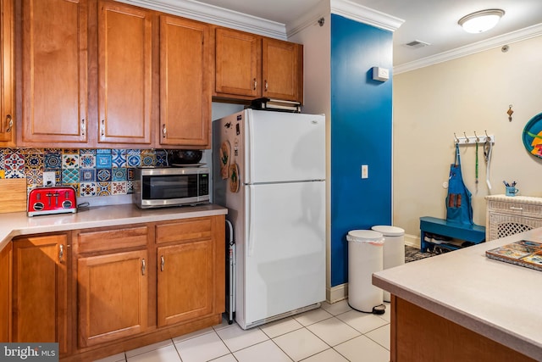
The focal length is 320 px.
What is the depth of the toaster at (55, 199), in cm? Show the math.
Edges: (27, 202), (76, 198)
Real size ~ 33.9 cm
Size in the image = sqrt((76 - 27)**2 + (202 - 198)**2) = 49 px
Depth = focal length * real size / size in the image = 320 * 33.9 / 49 = 221.4 cm
